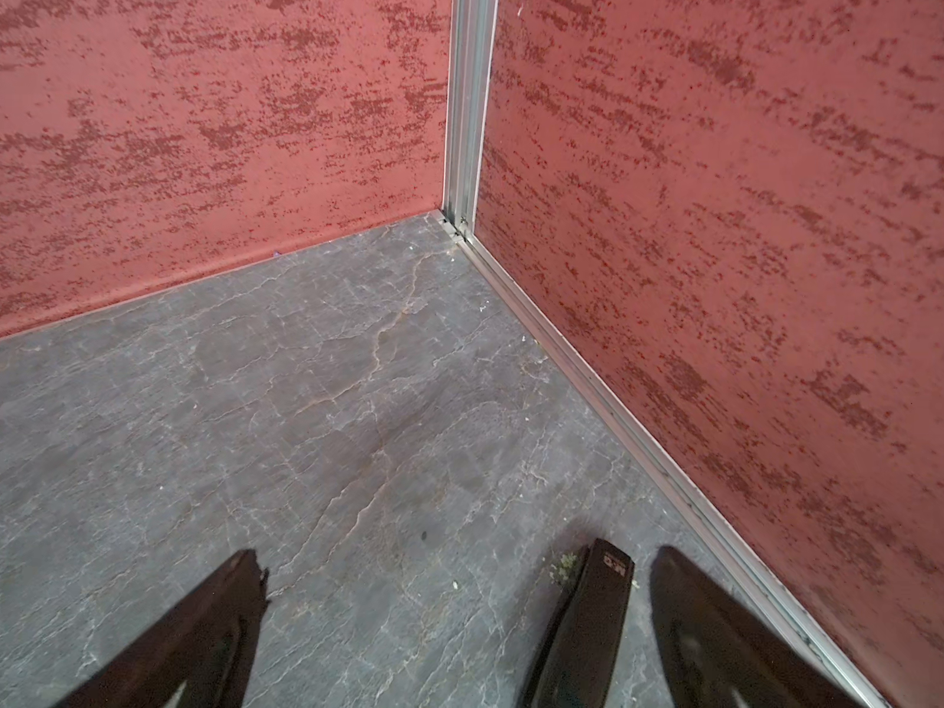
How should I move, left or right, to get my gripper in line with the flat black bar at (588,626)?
Should be right.
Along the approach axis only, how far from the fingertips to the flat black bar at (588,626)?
The flat black bar at (588,626): 7.0 cm.
